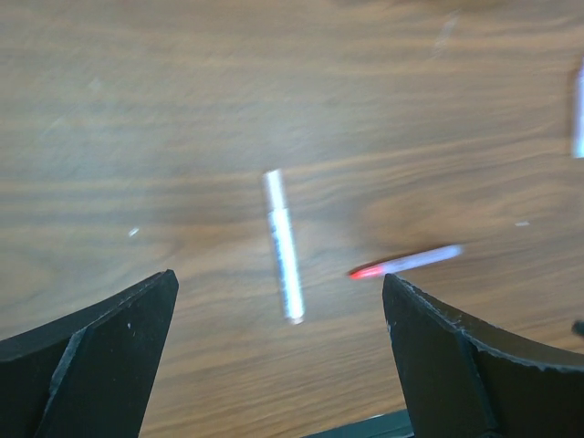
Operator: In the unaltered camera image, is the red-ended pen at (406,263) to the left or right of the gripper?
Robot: right
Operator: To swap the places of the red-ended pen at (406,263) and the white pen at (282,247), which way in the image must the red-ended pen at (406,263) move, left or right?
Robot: left
